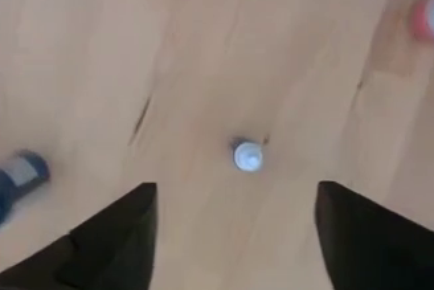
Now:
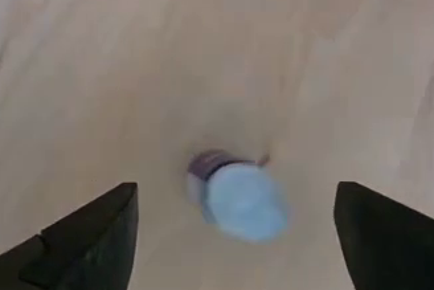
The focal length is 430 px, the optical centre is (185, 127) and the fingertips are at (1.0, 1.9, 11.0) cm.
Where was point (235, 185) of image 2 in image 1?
[243, 151]
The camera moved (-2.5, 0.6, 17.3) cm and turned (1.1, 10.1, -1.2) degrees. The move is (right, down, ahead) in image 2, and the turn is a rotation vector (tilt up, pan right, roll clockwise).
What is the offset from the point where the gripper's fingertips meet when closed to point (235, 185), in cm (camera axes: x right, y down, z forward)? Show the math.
Match in image 1: (243, 151)
Lens distortion: small
Corrected for the turn = (243, 151) rotated by (-1.1, -10.1, 1.2) degrees = (166, 159)
Shift in x = 166 − 235 = -69 px
Pixels from centre = 166 − 185 = -19 px
Depth = (focal length × move right − pixels from centre × move ahead) / shift = (430 × (-2.5) − (-19) × 17.3) / (-69) = (-1075 − (-328.7)) / (-69) = -746.3 / (-69) = 10.8 cm
Right of the camera = (x − centre x) × depth / focal length = (235 − 185) × 10.8 / 430 = 1.3 cm
Down from the camera = (y − centre y) × depth / focal length = (185 − 127) × 10.8 / 430 = 1.5 cm
From the fingertips = (right, down, depth) − fingertips = (1.3, 1.5, 10.8) − (1.0, 1.9, 11.0) = (0.3, -0.4, -0.2) cm
If I closed now, would that point be between the fingertips? yes
